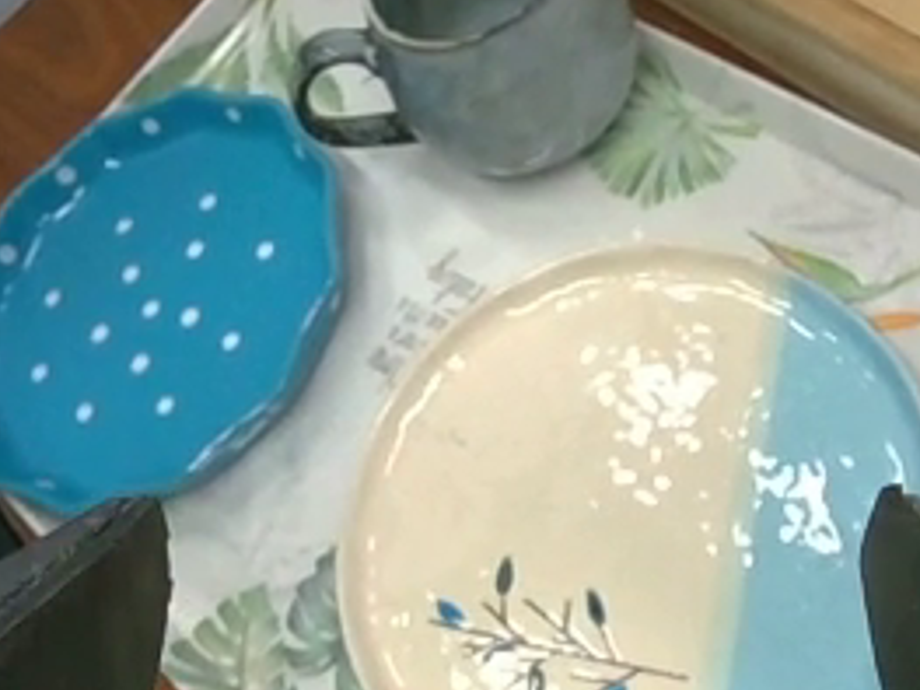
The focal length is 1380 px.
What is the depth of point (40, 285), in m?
0.612
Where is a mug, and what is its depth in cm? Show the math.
Pixel: (540, 92)
Edges: (368, 2), (636, 55)
Apparent span = sqrt((636 - 368)^2 + (55 - 2)^2) = 273 px
True span ≈ 10.0 cm
Distance from the camera = focal length * true span / apparent span = 1380 * 10.0 / 273 = 50.5 cm
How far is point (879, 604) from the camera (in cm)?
14.3
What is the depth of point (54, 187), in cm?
62.4
